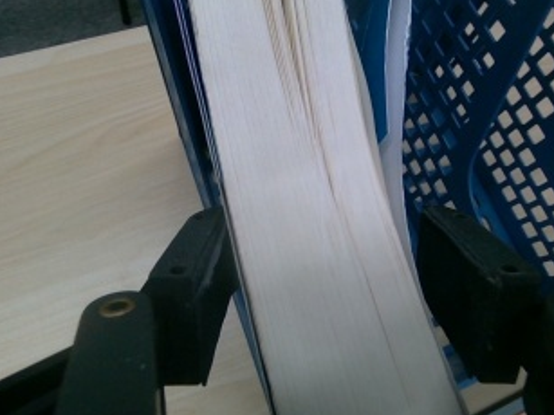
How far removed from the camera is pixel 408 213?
1.101 ft

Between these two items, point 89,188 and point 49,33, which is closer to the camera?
point 89,188

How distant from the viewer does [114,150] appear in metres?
0.342

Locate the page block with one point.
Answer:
[313, 244]

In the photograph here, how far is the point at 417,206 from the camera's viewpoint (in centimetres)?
31.9

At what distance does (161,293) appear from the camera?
70mm

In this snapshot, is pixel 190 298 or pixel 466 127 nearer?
pixel 190 298

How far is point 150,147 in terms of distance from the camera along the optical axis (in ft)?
1.136

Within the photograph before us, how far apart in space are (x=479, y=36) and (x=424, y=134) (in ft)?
0.272

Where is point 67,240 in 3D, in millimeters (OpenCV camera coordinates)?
(-165, 26, 314)

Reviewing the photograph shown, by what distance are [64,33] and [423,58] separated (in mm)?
1281

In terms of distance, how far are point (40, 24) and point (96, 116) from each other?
1132 mm

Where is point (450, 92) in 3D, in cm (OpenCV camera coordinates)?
(11.4, -7.6, 25.5)

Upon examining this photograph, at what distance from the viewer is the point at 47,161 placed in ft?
1.088

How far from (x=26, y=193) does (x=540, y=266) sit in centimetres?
42.6

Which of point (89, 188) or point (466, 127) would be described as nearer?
point (466, 127)

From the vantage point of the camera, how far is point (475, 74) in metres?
0.221

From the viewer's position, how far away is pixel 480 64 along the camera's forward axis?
217mm
